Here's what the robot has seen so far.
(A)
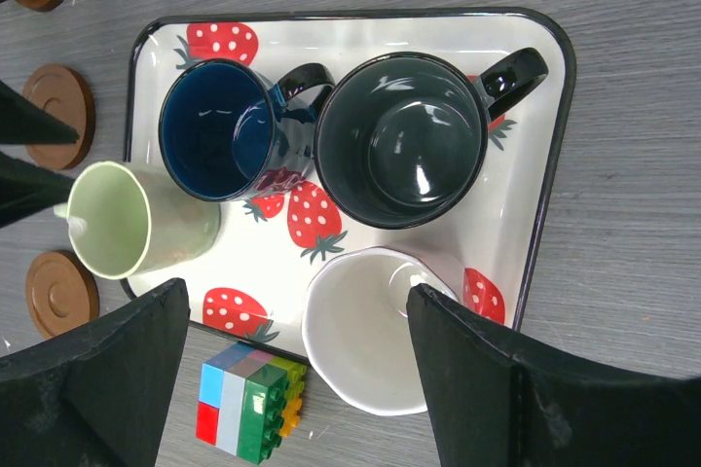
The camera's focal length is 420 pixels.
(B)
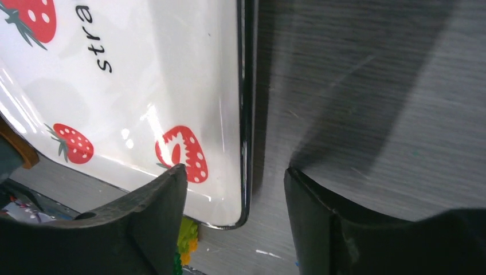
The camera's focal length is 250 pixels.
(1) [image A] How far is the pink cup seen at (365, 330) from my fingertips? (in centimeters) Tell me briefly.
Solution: Around 10.9 cm, I'd say.
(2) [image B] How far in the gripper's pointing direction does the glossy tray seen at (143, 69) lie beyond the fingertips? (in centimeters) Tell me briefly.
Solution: Roughly 4.0 cm.
